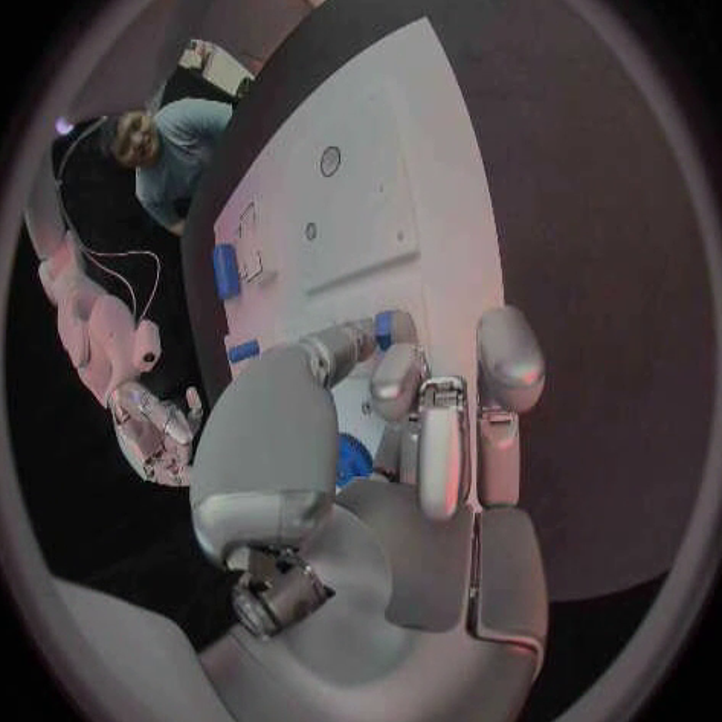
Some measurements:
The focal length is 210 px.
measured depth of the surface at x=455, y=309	13 cm
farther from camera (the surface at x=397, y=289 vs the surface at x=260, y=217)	The surface at x=260, y=217
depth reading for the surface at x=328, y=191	15 cm
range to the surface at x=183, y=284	50 cm
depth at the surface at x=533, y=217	9 cm
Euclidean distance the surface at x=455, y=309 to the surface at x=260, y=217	22 cm
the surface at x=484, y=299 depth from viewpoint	12 cm
